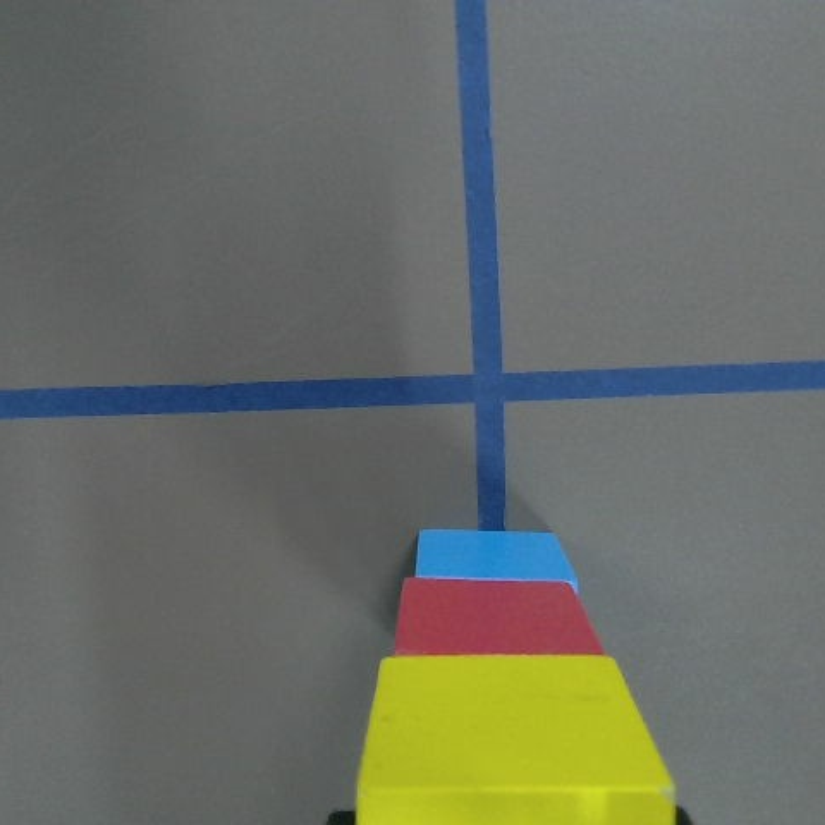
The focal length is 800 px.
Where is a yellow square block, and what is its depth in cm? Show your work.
Position in the image: (478, 739)
Edges: (366, 739), (650, 739)
Size in the image = 650 - 366 = 284 px
Real size ≈ 5.1 cm
Depth = focal length × real size / size in the image = 800 × 5.1 / 284 = 14.4 cm
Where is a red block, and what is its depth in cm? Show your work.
Position in the image: (447, 617)
Edges: (399, 616), (586, 616)
Size in the image = 586 - 399 = 187 px
Real size ≈ 5.0 cm
Depth = focal length × real size / size in the image = 800 × 5.0 / 187 = 21.4 cm
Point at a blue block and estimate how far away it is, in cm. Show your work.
Position in the image: (452, 554)
Edges: (417, 550), (568, 561)
Size in the image = √((568 - 417)² + (561 - 550)²) = 151 px
Real size ≈ 4.8 cm
Depth = focal length × real size / size in the image = 800 × 4.8 / 151 = 25.4 cm
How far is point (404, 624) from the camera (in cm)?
20.5
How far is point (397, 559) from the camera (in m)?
0.282
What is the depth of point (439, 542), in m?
0.266
